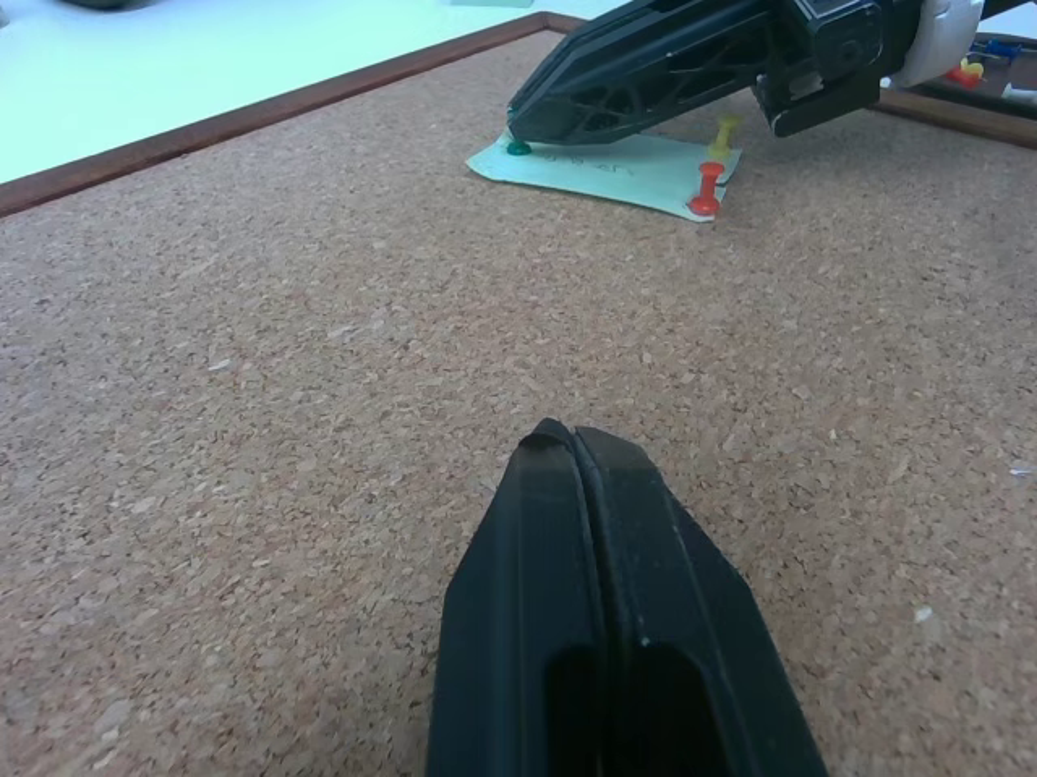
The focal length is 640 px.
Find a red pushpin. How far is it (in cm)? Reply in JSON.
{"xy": [704, 206], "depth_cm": 17.8}
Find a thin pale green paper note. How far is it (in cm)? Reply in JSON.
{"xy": [650, 170], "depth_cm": 19.5}
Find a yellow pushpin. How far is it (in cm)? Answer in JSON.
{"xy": [718, 149], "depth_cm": 20.3}
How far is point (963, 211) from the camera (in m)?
0.176
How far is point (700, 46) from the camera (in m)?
0.170
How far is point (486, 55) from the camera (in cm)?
28.3
